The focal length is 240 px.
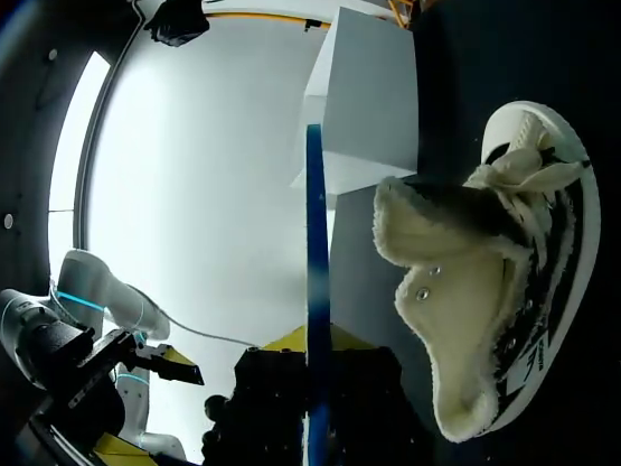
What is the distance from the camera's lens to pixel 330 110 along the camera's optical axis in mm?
271

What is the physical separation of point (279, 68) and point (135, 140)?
3.770ft

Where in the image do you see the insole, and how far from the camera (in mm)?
(316, 301), 83 mm

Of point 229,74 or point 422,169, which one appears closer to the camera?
point 422,169

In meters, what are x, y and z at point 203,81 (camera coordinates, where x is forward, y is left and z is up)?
(1.306, 0.777, 1.088)

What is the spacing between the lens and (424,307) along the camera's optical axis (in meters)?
0.137

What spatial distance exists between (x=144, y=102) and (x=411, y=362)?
205.7 cm

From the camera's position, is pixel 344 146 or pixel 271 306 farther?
pixel 271 306

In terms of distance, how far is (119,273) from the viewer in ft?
4.335

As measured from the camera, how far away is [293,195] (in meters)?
1.492

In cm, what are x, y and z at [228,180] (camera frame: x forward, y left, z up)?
(141.9, 52.0, 33.3)

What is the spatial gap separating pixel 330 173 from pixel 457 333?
31.8 centimetres

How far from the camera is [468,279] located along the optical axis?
12.9 centimetres

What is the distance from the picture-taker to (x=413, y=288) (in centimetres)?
13.6

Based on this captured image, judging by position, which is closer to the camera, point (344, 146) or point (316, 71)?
point (344, 146)

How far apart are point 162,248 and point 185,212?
0.298 meters

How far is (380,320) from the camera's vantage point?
1.157ft

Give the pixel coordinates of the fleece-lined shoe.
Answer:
[487, 314]

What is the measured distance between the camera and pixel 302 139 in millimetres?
647
